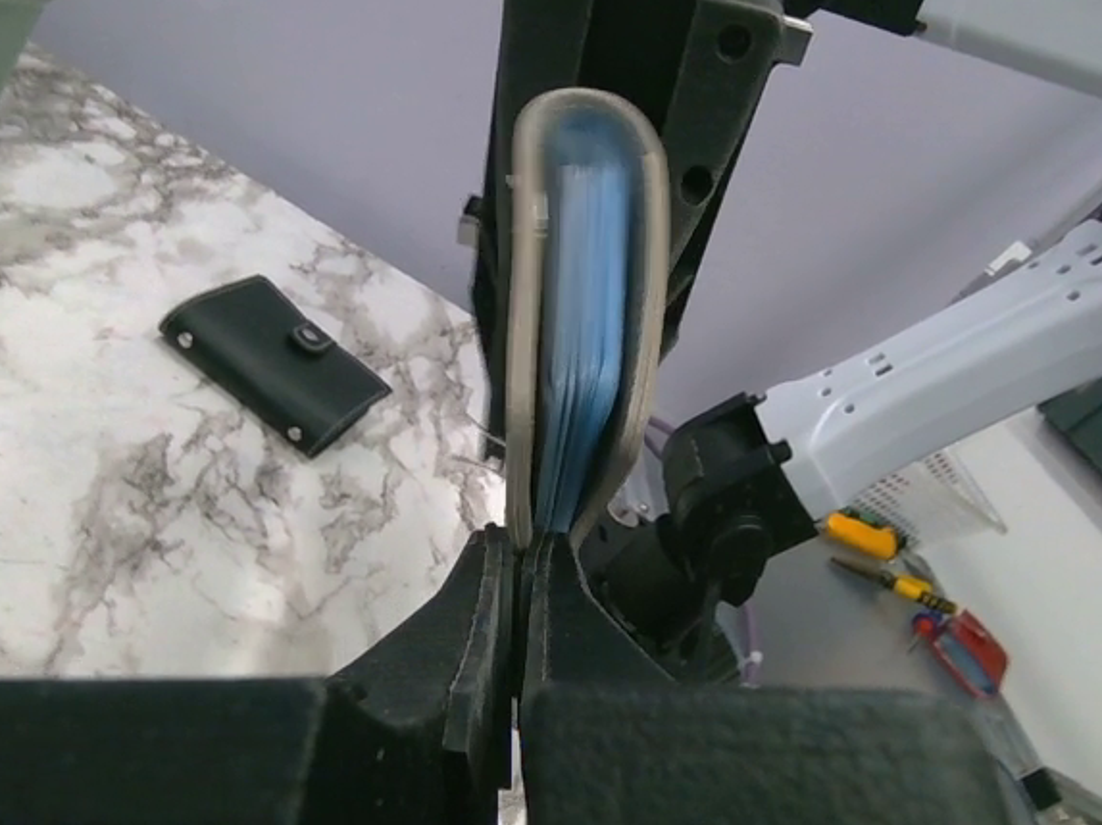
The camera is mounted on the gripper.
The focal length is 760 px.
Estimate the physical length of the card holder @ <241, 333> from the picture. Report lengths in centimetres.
10.5
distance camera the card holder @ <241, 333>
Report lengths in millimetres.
402
